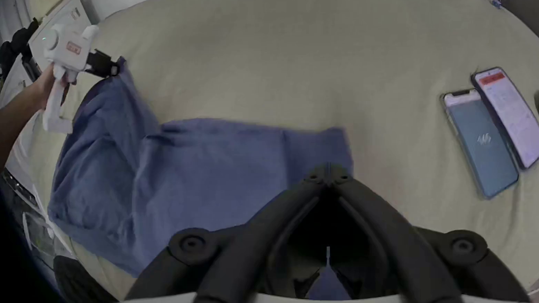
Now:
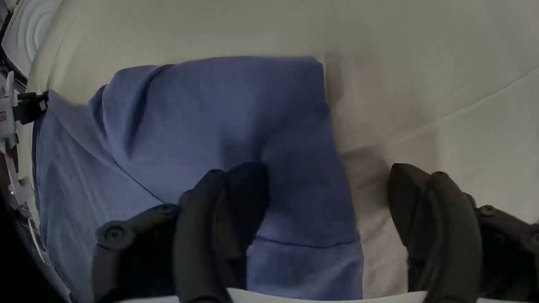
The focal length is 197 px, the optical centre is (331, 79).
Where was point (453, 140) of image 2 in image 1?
[380, 46]
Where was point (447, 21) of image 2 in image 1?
[378, 12]
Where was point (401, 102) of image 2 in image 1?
[354, 36]
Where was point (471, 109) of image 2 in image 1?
[389, 37]
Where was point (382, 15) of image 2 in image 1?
[346, 13]
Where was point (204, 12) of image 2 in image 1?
[264, 18]
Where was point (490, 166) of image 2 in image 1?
[404, 55]
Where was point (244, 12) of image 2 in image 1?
[286, 17]
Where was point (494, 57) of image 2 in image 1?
[405, 21]
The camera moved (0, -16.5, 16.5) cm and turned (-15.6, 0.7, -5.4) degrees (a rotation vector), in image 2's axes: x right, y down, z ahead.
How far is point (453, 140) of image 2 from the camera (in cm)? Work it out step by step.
In image 1: (380, 46)
Lens distortion: too large to triangulate
Depth by eye ≈ 11.2 cm
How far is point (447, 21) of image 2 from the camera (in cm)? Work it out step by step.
In image 1: (378, 12)
Lens distortion: too large to triangulate
Depth by eye ≈ 15.8 cm
